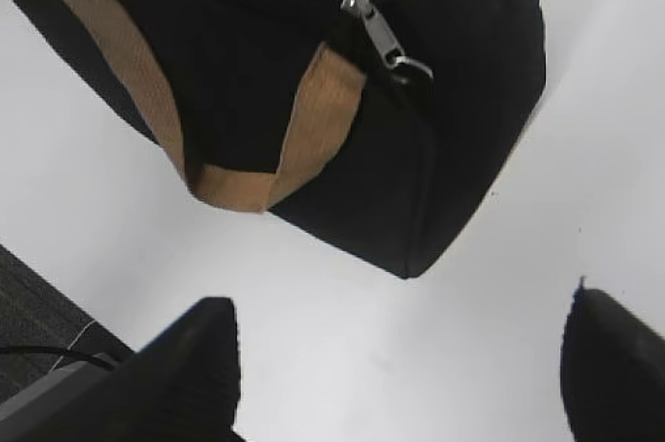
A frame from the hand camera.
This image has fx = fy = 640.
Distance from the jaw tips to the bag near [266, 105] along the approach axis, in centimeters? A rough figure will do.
21 centimeters
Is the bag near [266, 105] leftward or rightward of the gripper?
left
